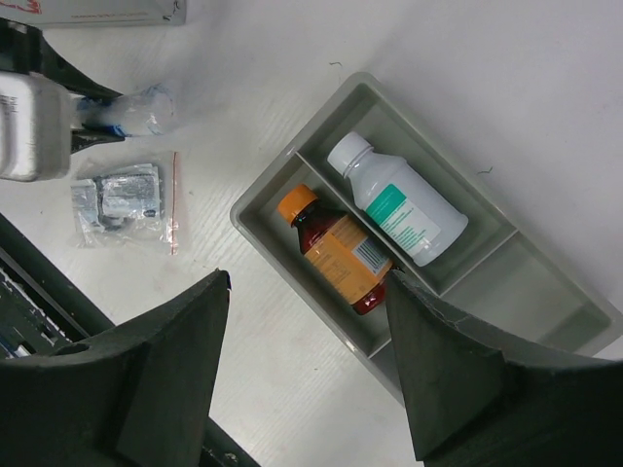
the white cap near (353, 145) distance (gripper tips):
135 millimeters
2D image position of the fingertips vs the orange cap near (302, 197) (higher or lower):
Lower
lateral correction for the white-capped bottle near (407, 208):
Right
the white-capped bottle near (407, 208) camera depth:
241 millimeters
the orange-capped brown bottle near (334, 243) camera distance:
256 millimeters
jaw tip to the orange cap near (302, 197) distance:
128 millimeters
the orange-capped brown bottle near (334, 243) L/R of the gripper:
Right
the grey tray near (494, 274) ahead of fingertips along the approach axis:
69 millimeters
